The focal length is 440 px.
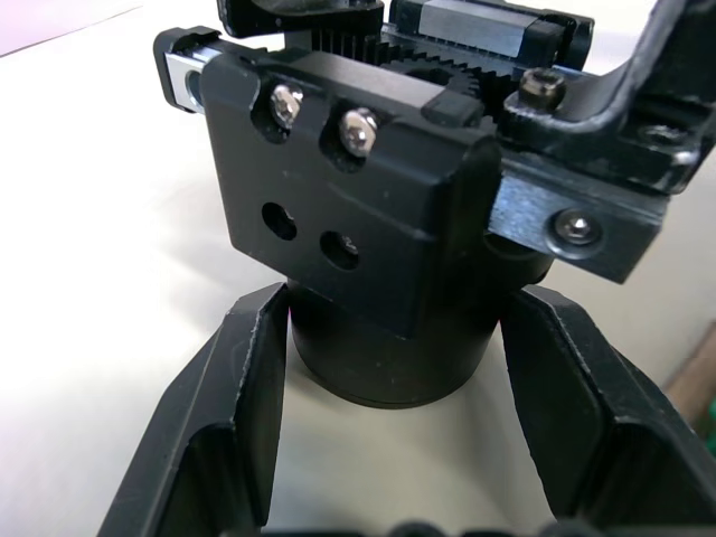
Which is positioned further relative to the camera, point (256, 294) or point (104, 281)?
point (104, 281)

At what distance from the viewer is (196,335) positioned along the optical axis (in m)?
0.104

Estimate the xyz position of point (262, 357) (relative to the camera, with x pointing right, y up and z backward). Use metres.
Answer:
(-0.015, -0.014, -0.067)

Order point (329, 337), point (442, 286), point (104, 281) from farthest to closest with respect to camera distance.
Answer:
point (104, 281)
point (329, 337)
point (442, 286)

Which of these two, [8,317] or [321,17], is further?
[8,317]

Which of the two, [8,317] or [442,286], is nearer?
[442,286]

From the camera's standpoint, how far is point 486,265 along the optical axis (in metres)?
0.067

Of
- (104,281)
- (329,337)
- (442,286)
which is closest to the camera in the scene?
(442,286)

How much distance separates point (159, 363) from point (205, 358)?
0.039 meters

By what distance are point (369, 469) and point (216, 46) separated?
81mm

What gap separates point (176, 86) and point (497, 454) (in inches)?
3.60

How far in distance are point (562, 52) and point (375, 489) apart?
0.278 ft

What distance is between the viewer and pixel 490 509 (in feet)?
0.265

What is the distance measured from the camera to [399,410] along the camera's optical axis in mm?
95

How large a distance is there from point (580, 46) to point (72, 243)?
133mm

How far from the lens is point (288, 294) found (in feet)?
0.277

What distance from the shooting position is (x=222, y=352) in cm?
6.6

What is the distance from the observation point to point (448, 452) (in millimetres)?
88

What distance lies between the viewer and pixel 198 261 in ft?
0.394

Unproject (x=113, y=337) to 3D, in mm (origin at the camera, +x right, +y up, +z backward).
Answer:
(-58, -17, -102)

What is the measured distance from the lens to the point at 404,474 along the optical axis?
0.084 meters

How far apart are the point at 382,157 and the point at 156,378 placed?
74 mm

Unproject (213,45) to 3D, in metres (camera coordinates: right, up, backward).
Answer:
(-0.024, 0.036, -0.072)
